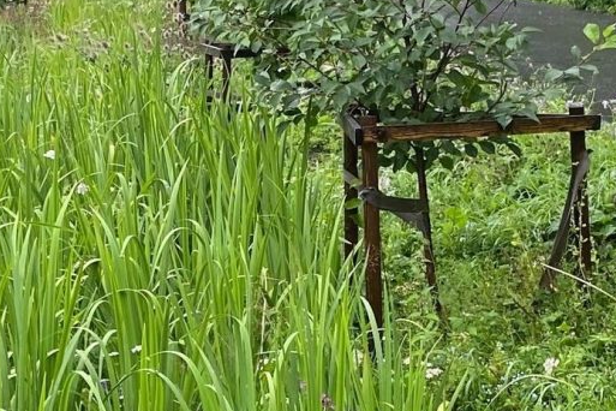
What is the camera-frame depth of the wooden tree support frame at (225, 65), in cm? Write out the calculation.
Edge pixels: (257, 52), (222, 97)
True size across the view ≈ 24.1 cm
Size in the image = √((257 − 222)² + (97 − 52)²) = 57 px
Focal length ≈ 1390 px
Depth = focal length × true size ÷ size in the image = 1390 × 24.1 ÷ 57 = 587.7 cm
